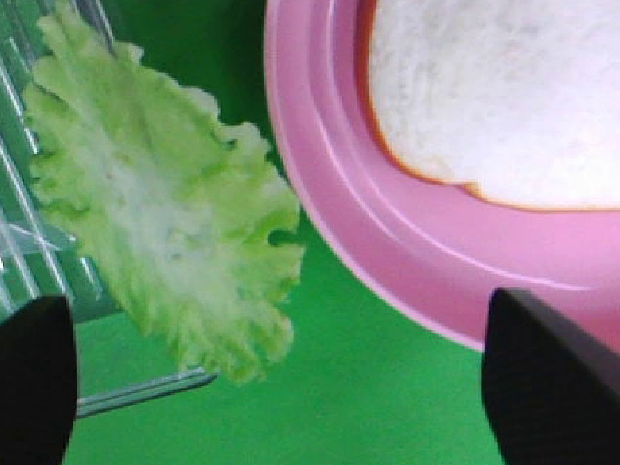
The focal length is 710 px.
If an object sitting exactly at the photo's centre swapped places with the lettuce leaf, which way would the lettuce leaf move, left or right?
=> right
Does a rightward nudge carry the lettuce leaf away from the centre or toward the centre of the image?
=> toward the centre
